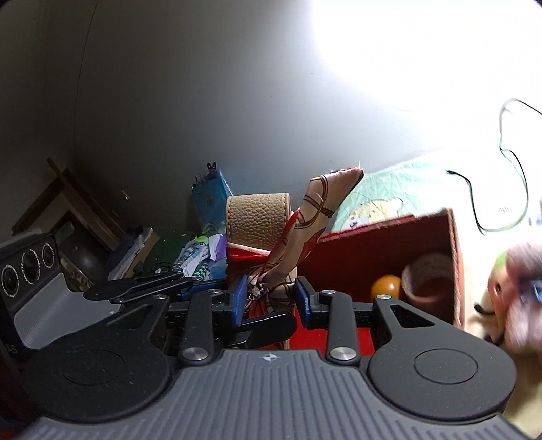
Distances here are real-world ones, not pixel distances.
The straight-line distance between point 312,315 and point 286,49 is 64.7 cm.
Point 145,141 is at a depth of 106.2 cm.
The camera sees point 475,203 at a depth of 35.4 cm.
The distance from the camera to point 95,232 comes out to 322.8 cm.
